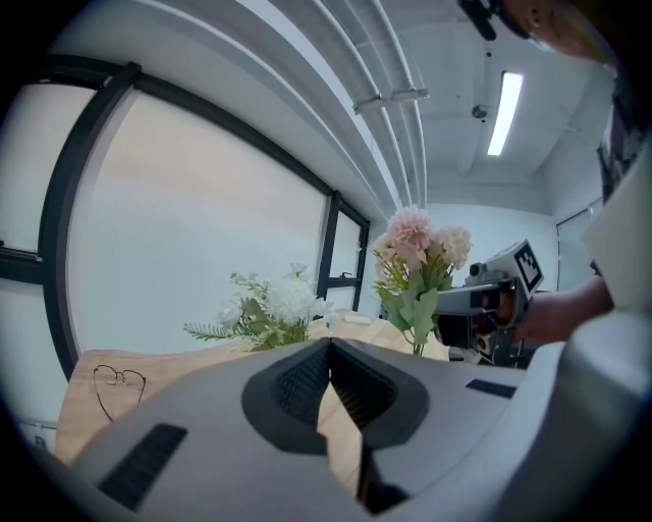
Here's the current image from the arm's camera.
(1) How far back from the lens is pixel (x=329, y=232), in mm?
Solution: I'd estimate 1408 millimeters.
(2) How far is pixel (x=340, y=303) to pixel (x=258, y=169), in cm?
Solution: Close to 157.8 centimeters.
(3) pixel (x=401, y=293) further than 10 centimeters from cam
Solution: Yes
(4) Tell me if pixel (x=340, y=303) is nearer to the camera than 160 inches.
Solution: Yes
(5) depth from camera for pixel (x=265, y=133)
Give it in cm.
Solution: About 73.3 centimeters from the camera.
